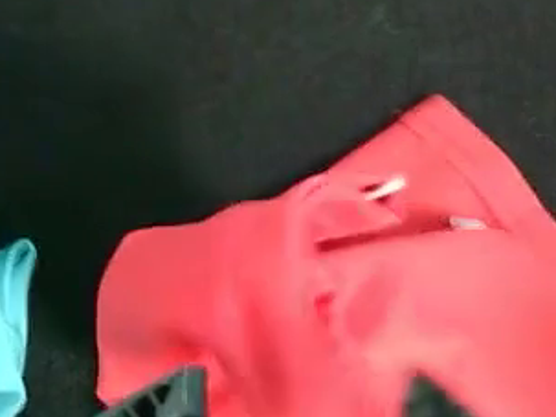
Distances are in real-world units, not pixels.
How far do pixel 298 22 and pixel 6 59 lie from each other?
110 mm

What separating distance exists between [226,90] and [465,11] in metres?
0.089

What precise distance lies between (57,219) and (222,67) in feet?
0.268

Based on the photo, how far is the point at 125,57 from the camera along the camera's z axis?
1.030 ft

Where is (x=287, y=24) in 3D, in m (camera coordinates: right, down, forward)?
(0.003, -0.067, 0.311)

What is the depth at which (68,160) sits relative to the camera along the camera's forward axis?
30.8 centimetres

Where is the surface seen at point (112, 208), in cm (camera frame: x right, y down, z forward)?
(-5.9, 0.0, 30.1)

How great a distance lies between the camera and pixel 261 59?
1.012ft

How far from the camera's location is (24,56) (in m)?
0.319

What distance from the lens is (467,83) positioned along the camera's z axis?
11.59 inches

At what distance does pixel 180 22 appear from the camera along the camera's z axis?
0.315 m

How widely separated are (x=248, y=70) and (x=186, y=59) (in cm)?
2.4

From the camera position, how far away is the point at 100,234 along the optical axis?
30.0 cm

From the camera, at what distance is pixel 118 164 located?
1.002 feet

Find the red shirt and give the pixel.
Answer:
(448, 344)
